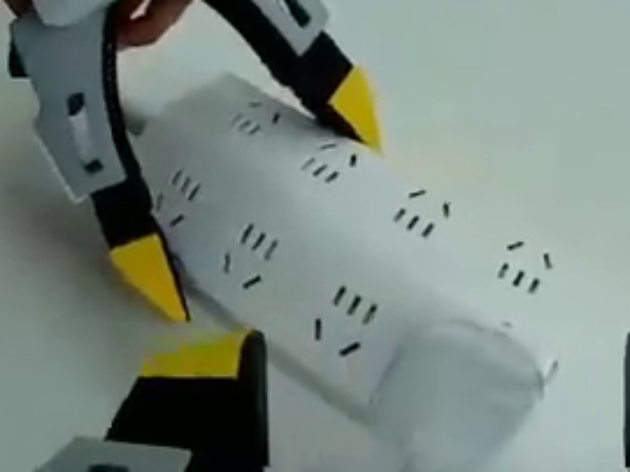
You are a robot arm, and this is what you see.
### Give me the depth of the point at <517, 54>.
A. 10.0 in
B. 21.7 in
A. 10.0 in

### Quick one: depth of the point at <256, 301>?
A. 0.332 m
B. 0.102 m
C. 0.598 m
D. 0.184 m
D. 0.184 m

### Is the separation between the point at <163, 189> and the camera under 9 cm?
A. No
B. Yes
A. No

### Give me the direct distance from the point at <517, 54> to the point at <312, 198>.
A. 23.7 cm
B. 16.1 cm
B. 16.1 cm

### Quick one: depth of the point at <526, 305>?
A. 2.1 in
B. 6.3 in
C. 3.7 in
B. 6.3 in

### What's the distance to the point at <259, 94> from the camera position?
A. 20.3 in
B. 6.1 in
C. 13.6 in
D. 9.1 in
D. 9.1 in

